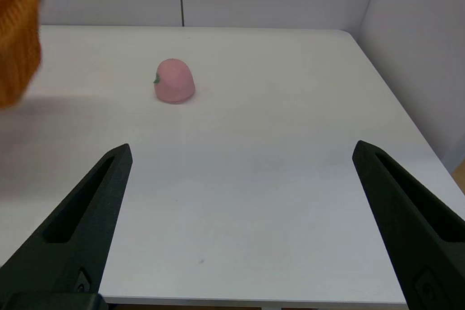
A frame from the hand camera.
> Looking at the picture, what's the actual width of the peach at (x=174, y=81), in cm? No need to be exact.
6 cm, roughly.
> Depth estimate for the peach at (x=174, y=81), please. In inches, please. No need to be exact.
Close to 17 in.
